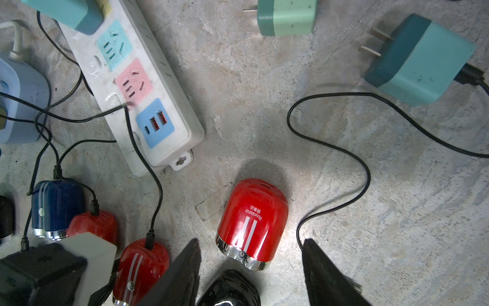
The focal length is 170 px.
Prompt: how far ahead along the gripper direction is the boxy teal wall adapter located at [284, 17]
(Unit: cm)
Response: Roughly 10.2 cm.

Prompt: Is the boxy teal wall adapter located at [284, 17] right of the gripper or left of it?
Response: Pretty sure it's right.

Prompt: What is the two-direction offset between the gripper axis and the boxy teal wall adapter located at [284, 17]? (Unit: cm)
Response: The in-plane displacement from the gripper axis to the boxy teal wall adapter located at [284, 17] amounts to 2.6 cm to the right and 11.5 cm up.

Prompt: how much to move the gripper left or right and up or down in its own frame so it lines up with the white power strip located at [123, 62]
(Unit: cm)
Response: The in-plane displacement from the gripper axis to the white power strip located at [123, 62] amounts to 12.4 cm to the left and 8.6 cm up.

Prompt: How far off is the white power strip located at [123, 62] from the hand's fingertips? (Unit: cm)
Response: Something like 19.4 cm.

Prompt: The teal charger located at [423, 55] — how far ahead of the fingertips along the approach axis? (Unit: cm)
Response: The teal charger located at [423, 55] is 6.9 cm ahead.

